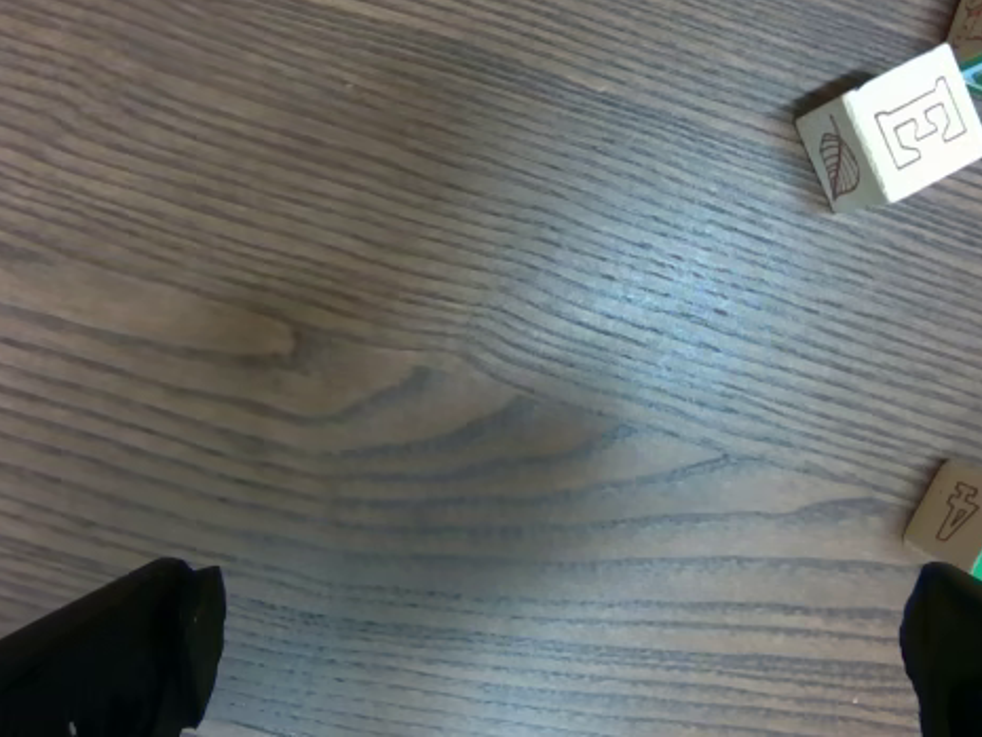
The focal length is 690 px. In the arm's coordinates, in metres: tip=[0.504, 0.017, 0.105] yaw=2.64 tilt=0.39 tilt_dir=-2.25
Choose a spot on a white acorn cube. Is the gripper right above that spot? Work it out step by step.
White acorn cube: pixel (894, 136)
Going straight down, the gripper lands at: (505, 446)
Error right in the picture ≈ 0.096 m
Error up in the picture ≈ 0.086 m
Picture right, in the arm's axes = (cos(yaw), sin(yaw)) = (cos(2.64), sin(2.64)) = (-0.877, 0.481)
Picture up, in the arm's axes = (-sin(yaw), cos(yaw)) = (-0.481, -0.877)
Move = error right · picture right + error up · picture up = 0.096 · (-0.877, 0.481) + 0.086 · (-0.481, -0.877) = (-0.126, -0.029) m
Goal = tip + move = (0.504, 0.017) + (-0.126, -0.029) = (0.378, -0.012) m
Length of the move = √((-0.126)² + (-0.029)²) = 0.129 m
Lined up (within 0.02 m)? 0.129 ≥ 0.02, so no
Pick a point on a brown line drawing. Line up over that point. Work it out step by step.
Brown line drawing: pixel (837, 155)
Going straight down, the gripper lands at: (505, 446)
Error right in the picture ≈ 0.089 m
Error up in the picture ≈ 0.084 m
Picture right, in the arm's axes = (cos(yaw), sin(yaw)) = (cos(2.64), sin(2.64)) = (-0.877, 0.481)
Picture up, in the arm's axes = (-sin(yaw), cos(yaw)) = (-0.481, -0.877)
Move = error right · picture right + error up · picture up = 0.089 · (-0.877, 0.481) + 0.084 · (-0.481, -0.877) = (-0.118, -0.031) m
Goal = tip + move = (0.504, 0.017) + (-0.118, -0.031) = (0.386, -0.014) m
Length of the move = √((-0.118)² + (-0.031)²) = 0.122 m
Lined up already (within 0.02 m)? 0.122 ≥ 0.02, so no
